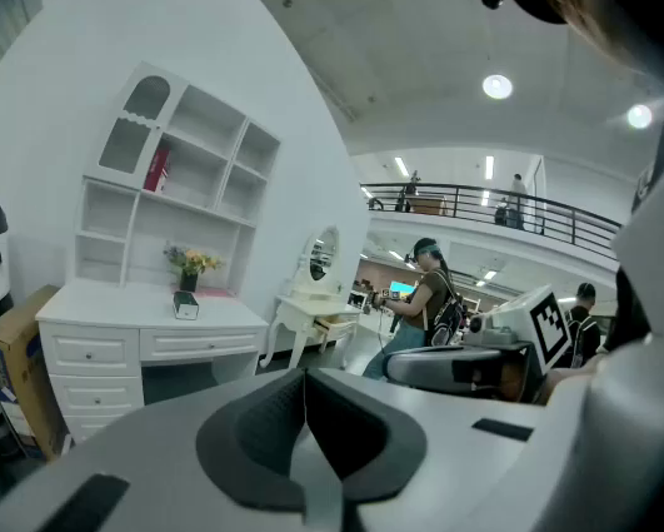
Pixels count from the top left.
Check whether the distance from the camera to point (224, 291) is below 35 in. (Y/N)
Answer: N
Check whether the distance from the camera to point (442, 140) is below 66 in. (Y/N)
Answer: N
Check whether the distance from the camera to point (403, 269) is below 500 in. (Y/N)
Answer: Y
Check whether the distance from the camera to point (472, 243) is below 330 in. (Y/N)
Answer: Y
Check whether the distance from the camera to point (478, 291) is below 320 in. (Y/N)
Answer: Y
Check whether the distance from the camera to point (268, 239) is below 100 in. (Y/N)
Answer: Y
